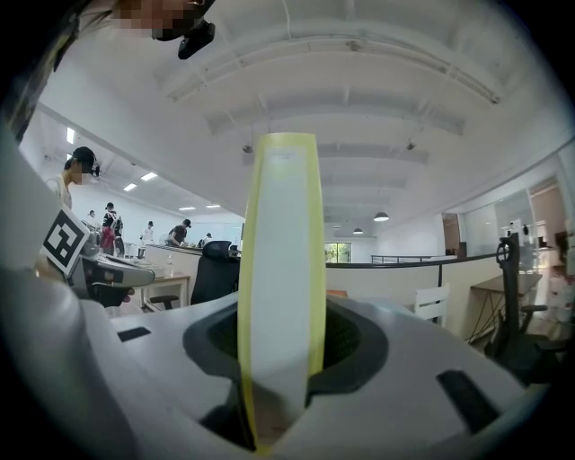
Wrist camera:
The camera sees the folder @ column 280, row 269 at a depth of 3.1 in.
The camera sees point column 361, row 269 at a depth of 35.8 in.
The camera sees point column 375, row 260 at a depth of 225.9 in.
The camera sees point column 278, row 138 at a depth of 4.2 in.
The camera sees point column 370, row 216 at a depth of 232.0 in.
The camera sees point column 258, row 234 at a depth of 3.3 in.
